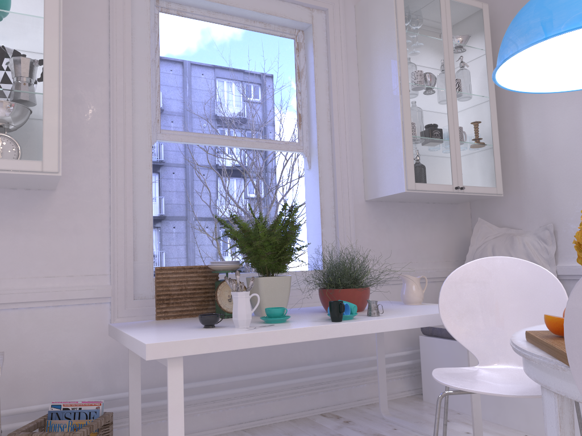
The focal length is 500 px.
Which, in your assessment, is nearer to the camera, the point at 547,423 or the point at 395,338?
the point at 547,423

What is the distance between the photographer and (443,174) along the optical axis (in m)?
3.03

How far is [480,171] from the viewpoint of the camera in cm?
319

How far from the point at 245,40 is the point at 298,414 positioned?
2227 mm

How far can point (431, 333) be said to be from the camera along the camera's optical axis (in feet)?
9.79

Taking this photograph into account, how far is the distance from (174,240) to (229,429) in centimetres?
367

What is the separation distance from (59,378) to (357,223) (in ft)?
6.09

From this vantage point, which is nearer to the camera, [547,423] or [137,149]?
[547,423]

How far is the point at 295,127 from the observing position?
3212mm

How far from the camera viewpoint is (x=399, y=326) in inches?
78.0

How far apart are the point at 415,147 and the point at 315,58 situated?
0.87 m

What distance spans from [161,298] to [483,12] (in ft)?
9.10

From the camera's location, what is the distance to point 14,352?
2.23 m

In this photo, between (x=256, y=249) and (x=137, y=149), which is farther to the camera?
(x=137, y=149)

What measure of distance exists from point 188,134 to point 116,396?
142cm

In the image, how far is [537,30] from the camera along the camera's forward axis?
1374 mm

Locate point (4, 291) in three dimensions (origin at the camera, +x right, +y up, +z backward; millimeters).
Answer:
(-1260, -324, -2219)

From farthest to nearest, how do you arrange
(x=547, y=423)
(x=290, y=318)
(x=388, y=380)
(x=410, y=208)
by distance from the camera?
(x=410, y=208) → (x=388, y=380) → (x=290, y=318) → (x=547, y=423)

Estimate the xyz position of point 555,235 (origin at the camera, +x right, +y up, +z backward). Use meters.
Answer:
(1.62, -0.11, -3.08)

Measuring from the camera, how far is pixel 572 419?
105cm

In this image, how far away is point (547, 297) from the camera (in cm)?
180

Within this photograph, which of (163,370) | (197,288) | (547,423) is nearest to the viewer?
(547,423)

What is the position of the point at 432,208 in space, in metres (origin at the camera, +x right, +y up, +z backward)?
(0.98, 0.07, -3.49)
